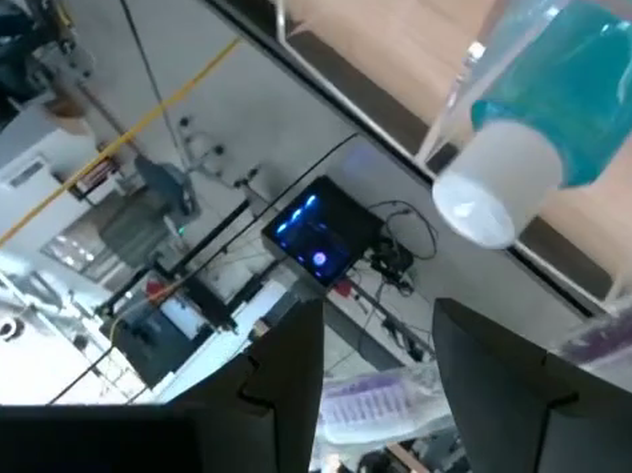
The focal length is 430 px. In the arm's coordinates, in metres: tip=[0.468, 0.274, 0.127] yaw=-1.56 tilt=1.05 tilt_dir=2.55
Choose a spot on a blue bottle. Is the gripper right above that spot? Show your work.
Blue bottle: pixel (560, 111)
Going straight down, the gripper lands at: (610, 65)
Error right in the image ~ 0.002 m
Error up in the image ~ 0.022 m (measured in the arm's xy plane; from this camera angle, the point appears below the landing spot)
Image right, in the arm's axes = (cos(yaw), sin(yaw)) = (cos(-1.56), sin(-1.56)) = (0.011, -1.000)
Image up, in the arm's axes = (-sin(yaw), cos(yaw)) = (1.000, 0.011)
Move = error right * image right + error up * image up = 0.002 * (0.011, -1.000) + 0.022 * (1.000, 0.011) = (0.022, -0.002) m
Goal = tip + move = (0.468, 0.274) + (0.022, -0.002) = (0.490, 0.272) m
Length of the move = sqrt(0.022**2 + (-0.002)**2) = 0.022 m
Lined up (within 0.02 m)? 0.022 >= 0.02, so no
